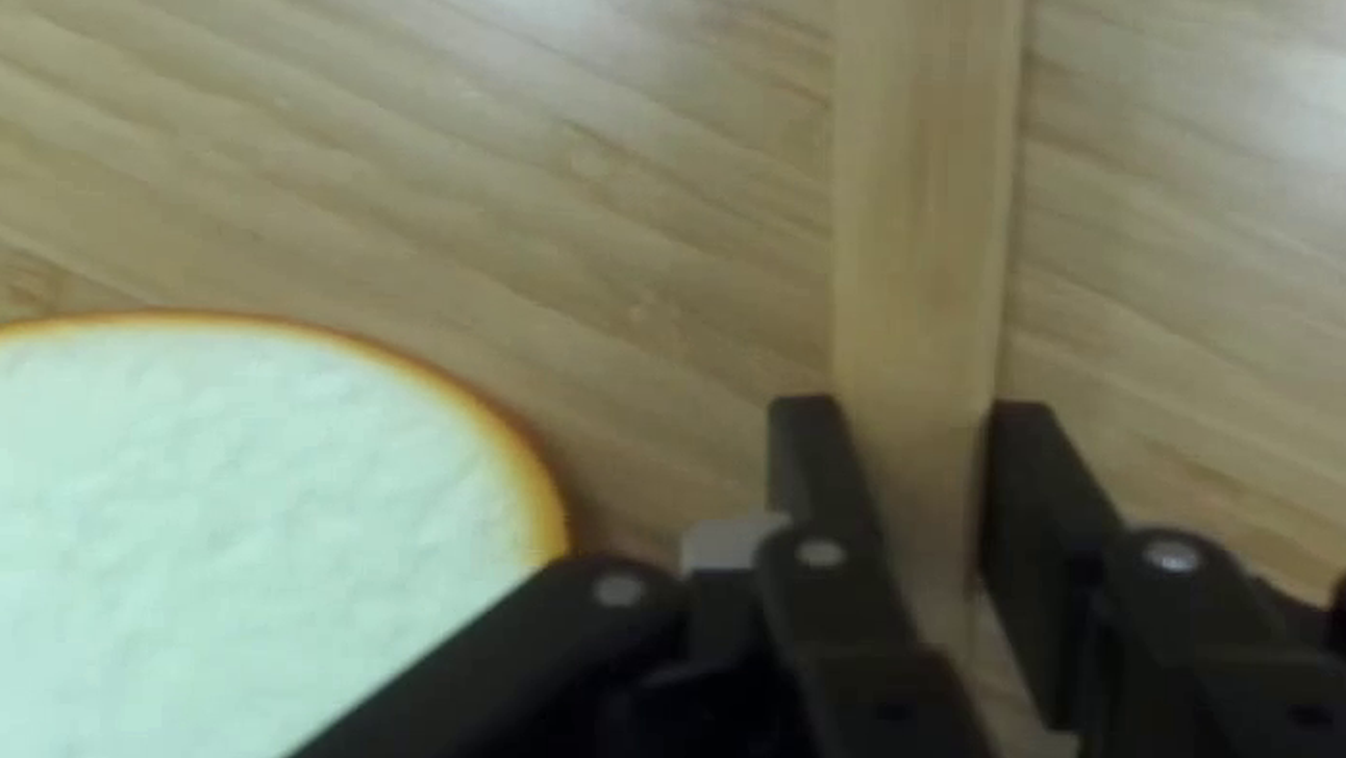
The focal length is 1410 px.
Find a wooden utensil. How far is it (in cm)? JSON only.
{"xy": [935, 50], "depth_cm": 15.7}
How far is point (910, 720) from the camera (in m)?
0.10
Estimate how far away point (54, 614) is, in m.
0.19
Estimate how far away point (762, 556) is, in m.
0.13
